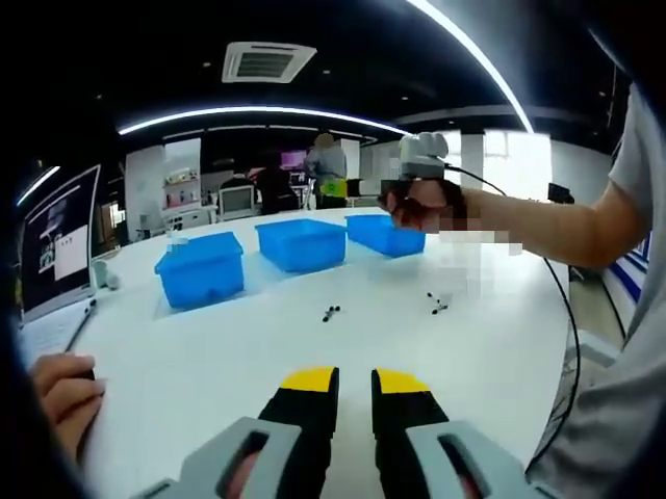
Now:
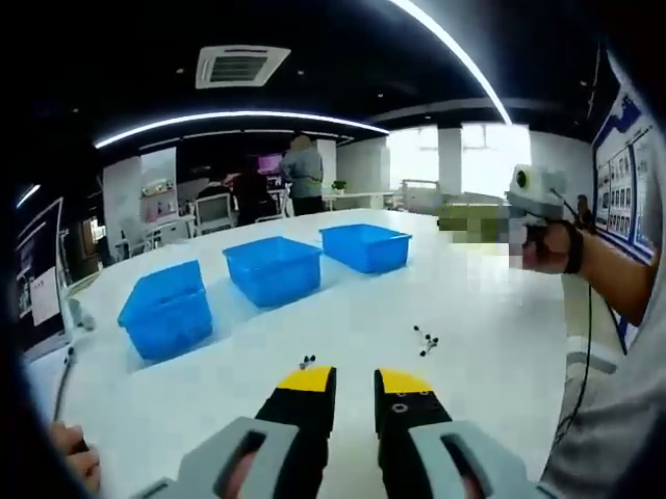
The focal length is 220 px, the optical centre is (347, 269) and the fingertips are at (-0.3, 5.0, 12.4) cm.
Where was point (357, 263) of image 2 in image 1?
[378, 246]
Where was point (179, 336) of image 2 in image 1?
[210, 290]
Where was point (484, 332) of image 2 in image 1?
[490, 314]
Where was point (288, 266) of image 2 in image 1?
[316, 240]
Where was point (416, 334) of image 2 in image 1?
[429, 299]
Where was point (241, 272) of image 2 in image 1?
[273, 243]
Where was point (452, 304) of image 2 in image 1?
[463, 284]
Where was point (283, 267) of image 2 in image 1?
[311, 241]
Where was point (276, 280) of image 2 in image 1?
[304, 251]
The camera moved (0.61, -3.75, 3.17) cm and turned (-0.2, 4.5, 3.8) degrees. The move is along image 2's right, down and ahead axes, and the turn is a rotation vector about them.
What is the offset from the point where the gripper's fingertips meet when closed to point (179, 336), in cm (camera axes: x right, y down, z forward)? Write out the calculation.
Match in image 1: (210, 290)
Lens distortion: too large to triangulate
Depth by eye ≈ 18.4 cm
Right of the camera ≈ -18.9 cm
Down from the camera ≈ 7.5 cm
Offset = (right, down, depth) − fingertips = (-18.9, 7.5, 18.4) − (-0.3, 5.0, 12.4) = (-18.6, 2.5, 6.0) cm
Would closing now pinch that exact spot? no
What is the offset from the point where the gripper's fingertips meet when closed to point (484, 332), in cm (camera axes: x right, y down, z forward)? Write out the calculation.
Match in image 1: (490, 314)
Lens distortion: too large to triangulate
Depth by eye ≈ 20.3 cm
Right of the camera ≈ 15.2 cm
Down from the camera ≈ 7.0 cm
Offset = (right, down, depth) − fingertips = (15.2, 7.0, 20.3) − (-0.3, 5.0, 12.4) = (15.5, 2.0, 7.9) cm
Would closing now pinch that exact spot? no
